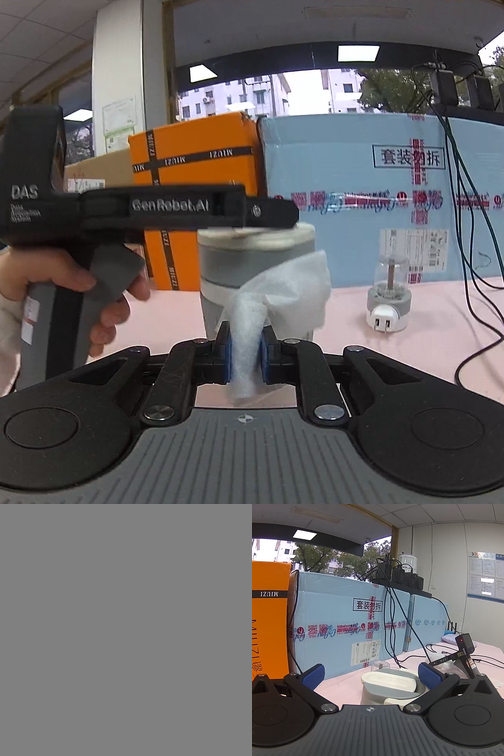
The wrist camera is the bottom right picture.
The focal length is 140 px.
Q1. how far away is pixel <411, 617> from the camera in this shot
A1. Along the camera's viewing axis, pixel <411, 617> is 68.4 cm out.

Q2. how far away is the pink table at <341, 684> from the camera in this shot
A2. Along the camera's viewing axis, the pink table at <341, 684> is 37.3 cm out.

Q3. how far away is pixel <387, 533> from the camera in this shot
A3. Along the camera's viewing axis, pixel <387, 533> is 308.1 cm out.

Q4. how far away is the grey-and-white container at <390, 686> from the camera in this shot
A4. Along the camera's viewing axis, the grey-and-white container at <390, 686> is 12.5 cm out.

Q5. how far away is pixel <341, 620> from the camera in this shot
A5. Along the camera's viewing axis, pixel <341, 620> is 39.0 cm out.

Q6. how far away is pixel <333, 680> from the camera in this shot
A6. Along the camera's viewing axis, pixel <333, 680> is 38.4 cm out.

